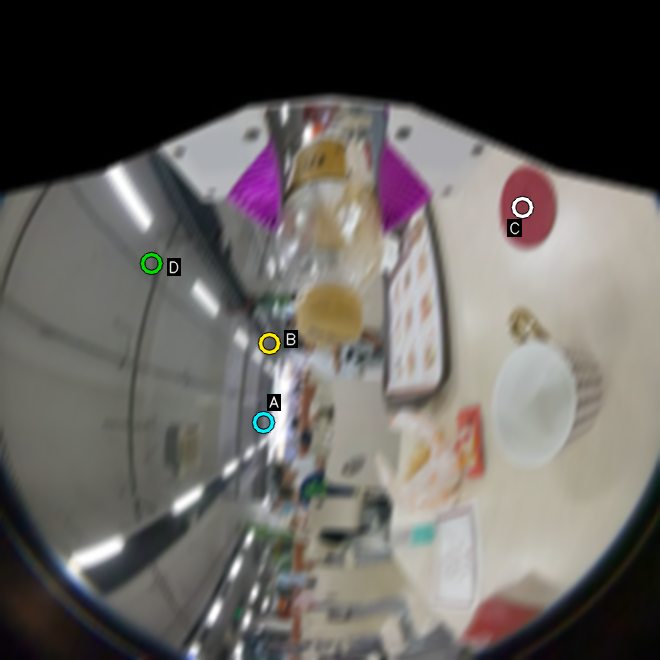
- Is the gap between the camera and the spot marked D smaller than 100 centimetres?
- No.
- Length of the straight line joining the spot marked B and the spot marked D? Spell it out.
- Four hundred ninety-four centimetres.
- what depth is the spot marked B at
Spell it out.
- Seven hundred seventy-nine centimetres.
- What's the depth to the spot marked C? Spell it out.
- Seventeen centimetres.
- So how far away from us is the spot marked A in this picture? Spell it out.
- Seven hundred twenty-one centimetres.
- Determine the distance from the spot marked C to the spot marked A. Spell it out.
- Seven hundred eighty-nine centimetres.
